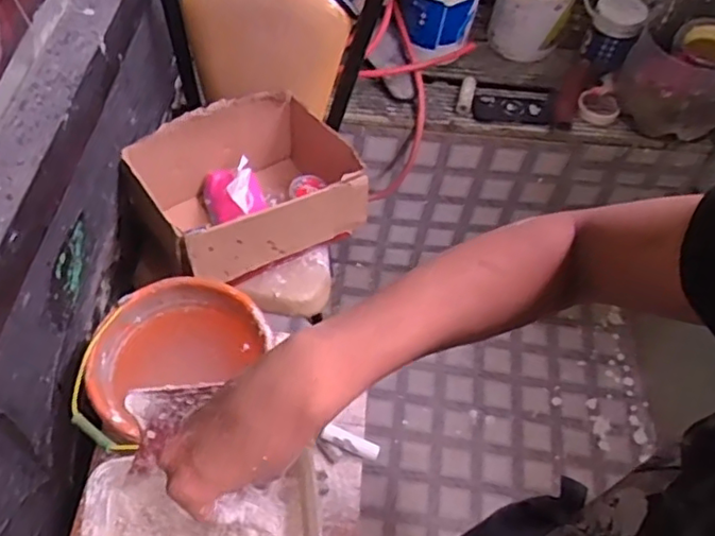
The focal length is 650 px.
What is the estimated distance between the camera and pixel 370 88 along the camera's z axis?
4.987 feet

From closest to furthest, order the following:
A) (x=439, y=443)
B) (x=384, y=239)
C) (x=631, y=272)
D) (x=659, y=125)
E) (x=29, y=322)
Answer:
1. (x=631, y=272)
2. (x=29, y=322)
3. (x=659, y=125)
4. (x=439, y=443)
5. (x=384, y=239)

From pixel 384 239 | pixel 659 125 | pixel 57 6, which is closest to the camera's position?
pixel 57 6

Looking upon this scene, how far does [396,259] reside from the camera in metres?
1.861

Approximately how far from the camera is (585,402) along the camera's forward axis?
1.676m

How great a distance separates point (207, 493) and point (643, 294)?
292mm

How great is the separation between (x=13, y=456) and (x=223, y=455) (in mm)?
631

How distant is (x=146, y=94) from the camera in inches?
47.98

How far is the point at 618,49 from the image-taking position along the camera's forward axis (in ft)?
4.913

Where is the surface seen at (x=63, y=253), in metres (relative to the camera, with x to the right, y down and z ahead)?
(-0.433, -0.021, 0.941)

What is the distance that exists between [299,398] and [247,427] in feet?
0.115

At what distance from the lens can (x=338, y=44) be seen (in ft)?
4.117

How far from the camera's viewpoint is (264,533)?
1.528 ft

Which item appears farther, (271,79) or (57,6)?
(271,79)

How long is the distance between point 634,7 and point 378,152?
24.47 inches

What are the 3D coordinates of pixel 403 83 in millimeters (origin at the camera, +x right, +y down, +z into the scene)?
(101, -415, 1505)

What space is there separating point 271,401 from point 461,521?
126.6cm

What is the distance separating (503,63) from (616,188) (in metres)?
0.402

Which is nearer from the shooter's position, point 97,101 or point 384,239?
point 97,101

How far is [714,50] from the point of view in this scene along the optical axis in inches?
54.81

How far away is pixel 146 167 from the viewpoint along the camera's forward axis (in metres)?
1.229

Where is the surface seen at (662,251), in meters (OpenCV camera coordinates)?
(0.180, -0.009, 0.396)

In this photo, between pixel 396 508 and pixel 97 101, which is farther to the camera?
pixel 396 508
